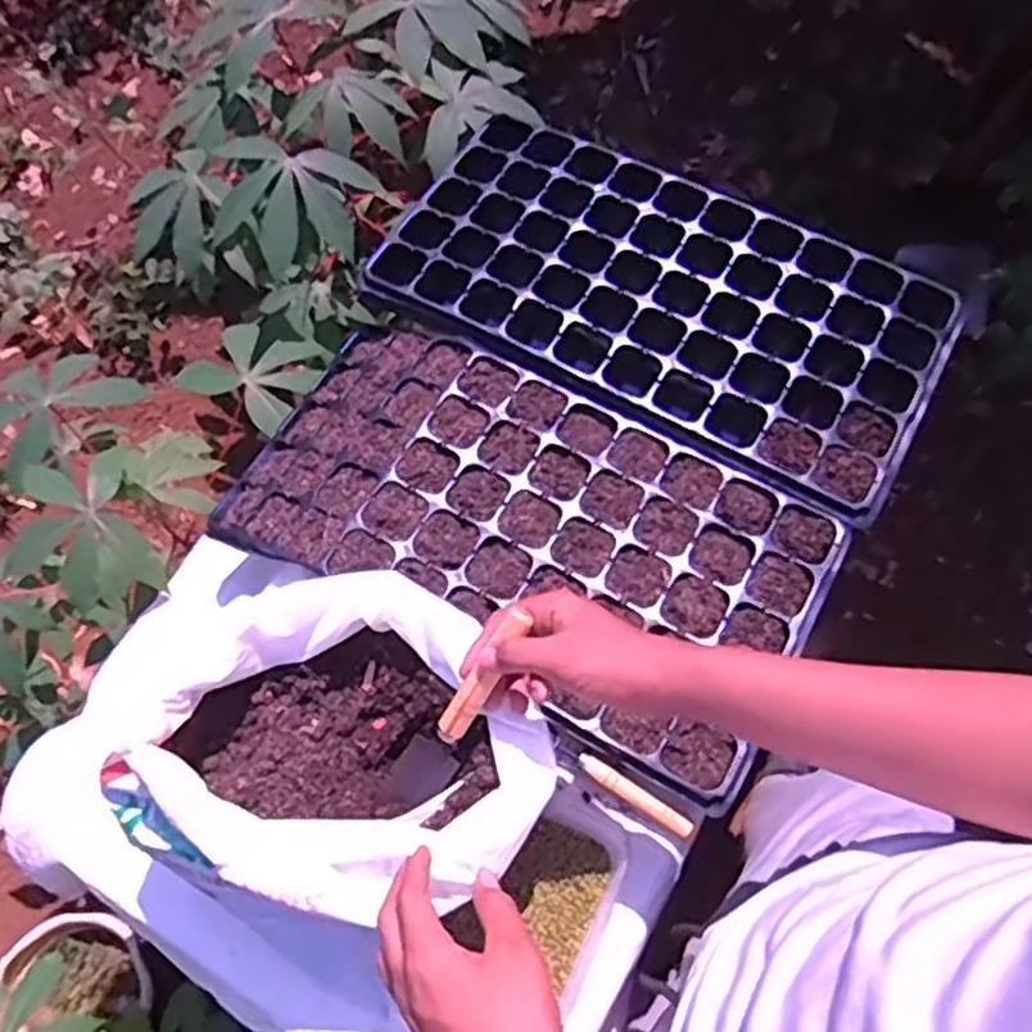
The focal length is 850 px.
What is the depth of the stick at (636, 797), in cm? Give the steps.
Opposite edges: (578, 758), (692, 835)
True span ≈ 10.6 cm
Apparent span = √((692 - 578)² + (835 - 758)²) = 138 px
Depth = focal length · true span / apparent span = 850 · 10.6 / 138 = 65.3 cm
